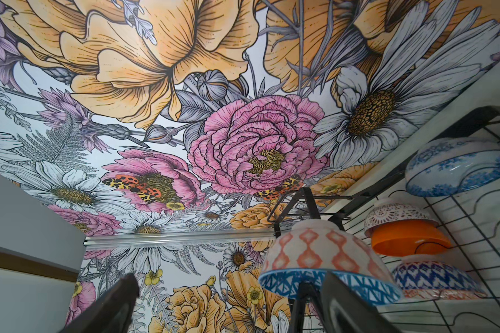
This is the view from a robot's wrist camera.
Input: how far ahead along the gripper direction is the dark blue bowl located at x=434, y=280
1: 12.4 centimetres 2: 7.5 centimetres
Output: 1: 12.4 centimetres
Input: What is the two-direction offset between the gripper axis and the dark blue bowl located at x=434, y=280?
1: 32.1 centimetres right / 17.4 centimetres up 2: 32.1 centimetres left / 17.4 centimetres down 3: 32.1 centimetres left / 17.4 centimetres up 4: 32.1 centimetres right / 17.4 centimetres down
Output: 4: 32.1 centimetres right / 17.4 centimetres down
